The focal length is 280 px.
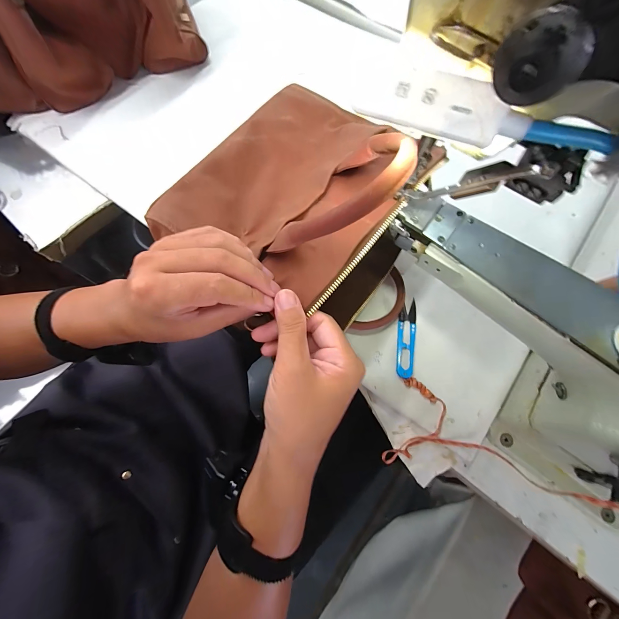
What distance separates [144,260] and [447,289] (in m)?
0.36

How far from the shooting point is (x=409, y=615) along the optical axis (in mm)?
463

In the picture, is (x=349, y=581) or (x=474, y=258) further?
(x=349, y=581)

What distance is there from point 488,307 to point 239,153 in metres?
0.29

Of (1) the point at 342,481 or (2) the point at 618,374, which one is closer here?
(2) the point at 618,374

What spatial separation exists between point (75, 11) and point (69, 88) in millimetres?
98

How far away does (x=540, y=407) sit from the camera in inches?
10.92

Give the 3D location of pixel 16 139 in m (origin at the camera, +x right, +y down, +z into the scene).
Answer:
(-0.508, -0.296, 0.478)

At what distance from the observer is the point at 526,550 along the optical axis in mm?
454

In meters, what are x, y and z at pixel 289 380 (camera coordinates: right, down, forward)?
(-0.014, 0.051, 0.196)

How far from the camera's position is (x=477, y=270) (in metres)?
0.23

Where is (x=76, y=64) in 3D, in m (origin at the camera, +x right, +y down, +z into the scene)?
(-0.349, -0.366, 0.413)

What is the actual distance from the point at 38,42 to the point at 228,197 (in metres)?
0.39

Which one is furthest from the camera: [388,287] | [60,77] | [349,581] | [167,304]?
[349,581]

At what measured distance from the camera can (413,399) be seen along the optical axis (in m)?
0.32

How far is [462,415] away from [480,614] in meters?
0.39

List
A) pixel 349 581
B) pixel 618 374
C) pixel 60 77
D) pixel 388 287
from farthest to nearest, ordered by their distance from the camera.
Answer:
pixel 349 581 > pixel 60 77 > pixel 388 287 > pixel 618 374

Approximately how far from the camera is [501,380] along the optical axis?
330 millimetres

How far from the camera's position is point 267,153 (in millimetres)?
306

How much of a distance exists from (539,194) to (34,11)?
0.68 meters

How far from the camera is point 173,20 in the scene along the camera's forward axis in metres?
0.42

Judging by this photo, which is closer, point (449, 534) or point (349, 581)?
point (449, 534)

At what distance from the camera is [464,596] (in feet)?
1.47
